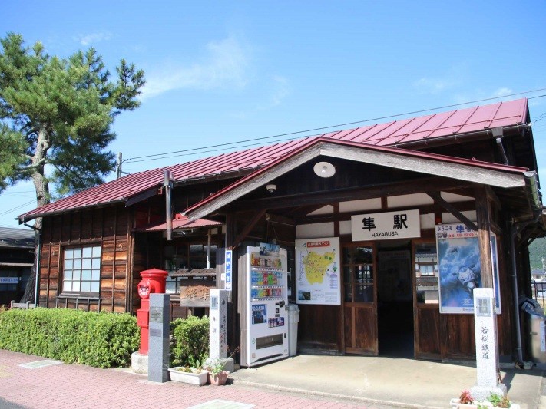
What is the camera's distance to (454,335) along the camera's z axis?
862cm

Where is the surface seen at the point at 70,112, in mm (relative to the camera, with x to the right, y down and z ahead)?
(-8171, -3713, 18988)

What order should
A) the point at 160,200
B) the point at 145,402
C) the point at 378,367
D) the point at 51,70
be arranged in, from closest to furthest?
the point at 145,402, the point at 378,367, the point at 160,200, the point at 51,70

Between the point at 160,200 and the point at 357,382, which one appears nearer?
the point at 357,382

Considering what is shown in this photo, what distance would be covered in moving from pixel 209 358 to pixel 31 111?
1405cm

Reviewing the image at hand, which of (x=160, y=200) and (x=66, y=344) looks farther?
(x=160, y=200)

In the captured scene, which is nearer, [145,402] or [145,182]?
[145,402]

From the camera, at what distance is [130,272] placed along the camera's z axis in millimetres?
11810

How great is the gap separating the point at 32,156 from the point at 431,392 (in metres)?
20.4

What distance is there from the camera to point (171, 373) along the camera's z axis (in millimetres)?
8042

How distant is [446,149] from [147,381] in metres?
6.73

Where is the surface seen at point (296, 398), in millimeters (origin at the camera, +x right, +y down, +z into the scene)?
(330, 2787, 6780)

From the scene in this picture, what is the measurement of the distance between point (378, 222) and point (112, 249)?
7.08 meters

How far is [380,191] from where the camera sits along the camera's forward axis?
7.48m

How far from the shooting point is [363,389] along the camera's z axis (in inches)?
276

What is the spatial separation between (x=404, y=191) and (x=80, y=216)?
32.6ft

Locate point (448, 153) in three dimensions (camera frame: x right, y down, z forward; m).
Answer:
(3.26, -0.94, 8.78)

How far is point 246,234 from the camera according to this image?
8762mm

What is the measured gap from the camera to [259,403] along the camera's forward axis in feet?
21.6

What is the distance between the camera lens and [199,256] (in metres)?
11.5

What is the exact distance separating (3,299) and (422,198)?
65.8 feet

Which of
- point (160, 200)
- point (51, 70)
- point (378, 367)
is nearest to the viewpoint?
point (378, 367)

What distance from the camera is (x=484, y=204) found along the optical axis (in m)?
6.56
